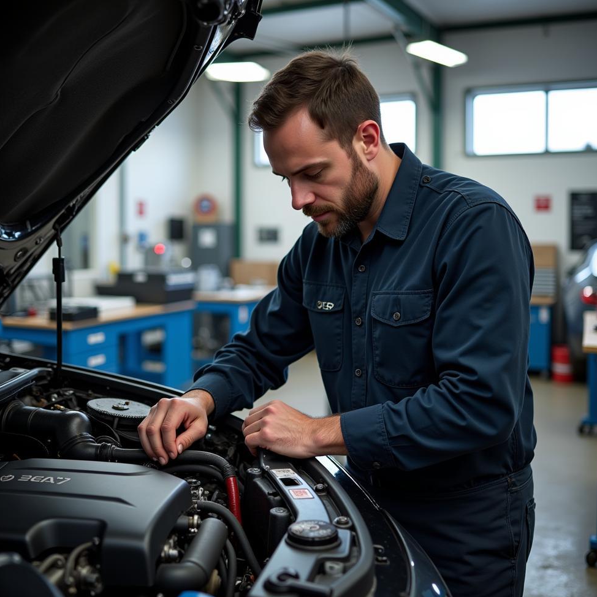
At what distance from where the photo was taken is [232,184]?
8.10 meters

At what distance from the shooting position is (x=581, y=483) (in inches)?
141

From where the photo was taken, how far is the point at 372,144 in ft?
4.37

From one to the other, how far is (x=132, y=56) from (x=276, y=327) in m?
0.71

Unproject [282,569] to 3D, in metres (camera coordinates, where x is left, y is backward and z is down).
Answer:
(0.02, -0.80, 0.33)

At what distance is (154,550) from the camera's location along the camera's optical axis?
0.84 m

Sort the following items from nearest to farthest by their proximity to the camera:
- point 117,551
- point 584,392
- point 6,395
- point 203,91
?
1. point 117,551
2. point 6,395
3. point 584,392
4. point 203,91

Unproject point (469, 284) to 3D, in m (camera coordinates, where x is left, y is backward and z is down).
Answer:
(-0.29, -1.13, -0.02)

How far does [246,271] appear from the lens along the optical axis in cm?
776

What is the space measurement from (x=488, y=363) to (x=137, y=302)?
167 inches

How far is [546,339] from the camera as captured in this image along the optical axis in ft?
19.6

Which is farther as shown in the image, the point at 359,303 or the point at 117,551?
the point at 359,303

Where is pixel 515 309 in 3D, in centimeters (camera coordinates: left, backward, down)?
(-36, -111, 2)

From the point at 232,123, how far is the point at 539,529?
621 centimetres

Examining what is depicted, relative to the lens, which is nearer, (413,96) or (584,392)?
(584,392)

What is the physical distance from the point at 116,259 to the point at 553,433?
4.56 metres

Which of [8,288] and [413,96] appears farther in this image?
[413,96]

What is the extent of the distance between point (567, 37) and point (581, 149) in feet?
3.67

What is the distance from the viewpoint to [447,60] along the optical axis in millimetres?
5635

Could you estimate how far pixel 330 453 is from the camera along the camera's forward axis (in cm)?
120

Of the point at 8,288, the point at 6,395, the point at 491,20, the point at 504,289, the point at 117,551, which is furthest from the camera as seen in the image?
the point at 491,20

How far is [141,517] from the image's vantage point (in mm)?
867

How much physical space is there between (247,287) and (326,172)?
18.1 ft
